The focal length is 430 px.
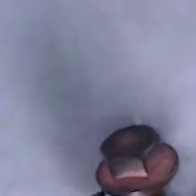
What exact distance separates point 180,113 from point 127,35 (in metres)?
0.02

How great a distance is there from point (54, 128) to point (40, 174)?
0.01m

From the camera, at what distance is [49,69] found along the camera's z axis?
0.11 m

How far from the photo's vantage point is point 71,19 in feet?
0.34

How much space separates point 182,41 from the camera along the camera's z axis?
103mm

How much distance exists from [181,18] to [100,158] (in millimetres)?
43

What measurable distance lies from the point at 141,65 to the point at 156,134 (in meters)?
0.02

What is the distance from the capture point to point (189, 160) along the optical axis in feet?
0.37

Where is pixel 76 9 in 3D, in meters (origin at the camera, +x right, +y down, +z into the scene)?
(-0.005, -0.020, 0.104)

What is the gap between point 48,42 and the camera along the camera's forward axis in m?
0.11

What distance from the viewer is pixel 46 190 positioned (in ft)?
0.40

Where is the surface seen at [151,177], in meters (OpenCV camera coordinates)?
(0.013, 0.019, 0.100)

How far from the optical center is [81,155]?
11.7cm

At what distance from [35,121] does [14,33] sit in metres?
0.02

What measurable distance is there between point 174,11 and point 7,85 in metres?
0.05

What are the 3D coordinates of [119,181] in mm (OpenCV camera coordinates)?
(5, 20, 101)

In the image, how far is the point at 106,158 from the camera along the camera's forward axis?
4.10 inches

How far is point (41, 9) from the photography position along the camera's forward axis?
0.345ft
